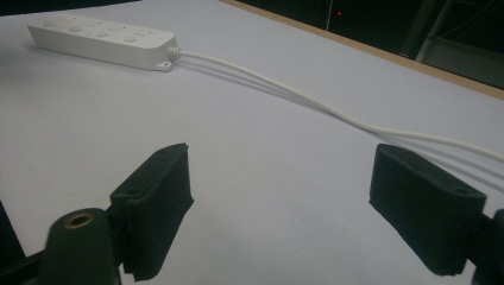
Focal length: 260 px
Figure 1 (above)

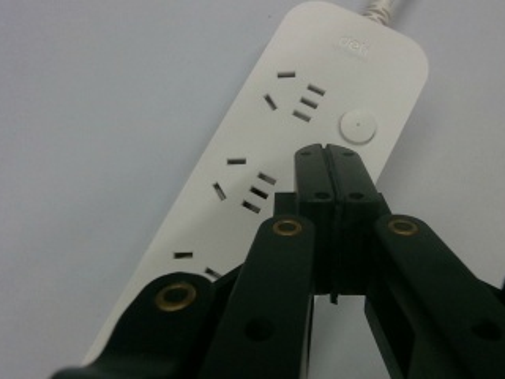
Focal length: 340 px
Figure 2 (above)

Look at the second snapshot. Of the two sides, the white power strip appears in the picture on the right.
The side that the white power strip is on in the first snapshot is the left.
